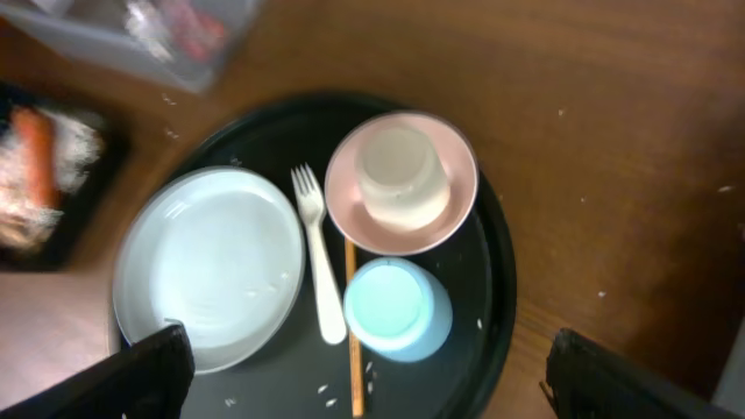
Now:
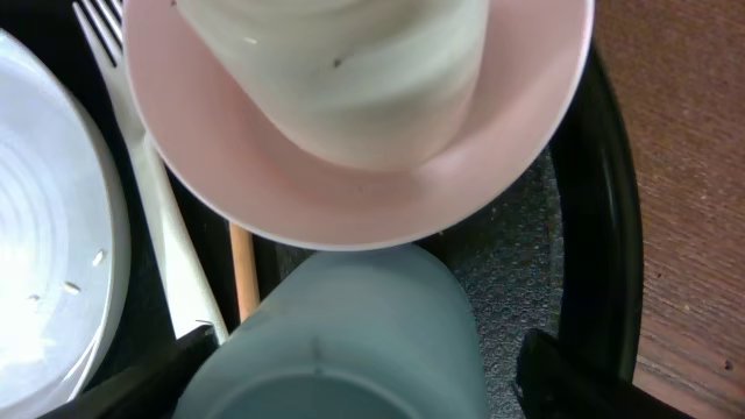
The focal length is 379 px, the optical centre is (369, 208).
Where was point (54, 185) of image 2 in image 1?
[270, 242]
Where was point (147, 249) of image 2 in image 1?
[308, 270]
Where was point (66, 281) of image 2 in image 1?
[270, 284]
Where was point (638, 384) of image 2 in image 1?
[532, 338]
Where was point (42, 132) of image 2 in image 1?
[269, 220]
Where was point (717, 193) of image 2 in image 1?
[562, 250]
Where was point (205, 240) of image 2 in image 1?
[335, 266]
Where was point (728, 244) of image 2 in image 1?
[568, 272]
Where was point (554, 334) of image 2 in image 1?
[489, 309]
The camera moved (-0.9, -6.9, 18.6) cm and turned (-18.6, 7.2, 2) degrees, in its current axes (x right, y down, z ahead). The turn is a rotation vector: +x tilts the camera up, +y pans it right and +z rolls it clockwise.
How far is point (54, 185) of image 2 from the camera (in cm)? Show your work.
In image 1: (270, 242)
Lens distortion: small
Without the rotation = (270, 242) rotated by (18.6, -7.2, -2) degrees = (213, 120)
Disparity in x = 213 - 54 = 159 px
Pixels from centre = 213 - 369 = -156 px
Depth = (focal length * move right - pixels from centre * move ahead) / disparity = (379 * (-0.9) - (-156) * 18.6) / 159 = (-341.1 - (-2901.6)) / 159 = 2560.5 / 159 = 16.1 cm
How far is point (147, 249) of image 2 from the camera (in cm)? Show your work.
In image 1: (308, 270)
Lens distortion: small
Without the rotation = (308, 270) rotated by (18.6, -7.2, -2) degrees = (258, 149)
Disparity in x = 258 - 147 = 111 px
Pixels from centre = 258 - 369 = -111 px
Depth = (focal length * move right - pixels from centre * move ahead) / disparity = (379 * (-0.9) - (-111) * 18.6) / 111 = (-341.1 - (-2064.6)) / 111 = 1723.5 / 111 = 15.5 cm
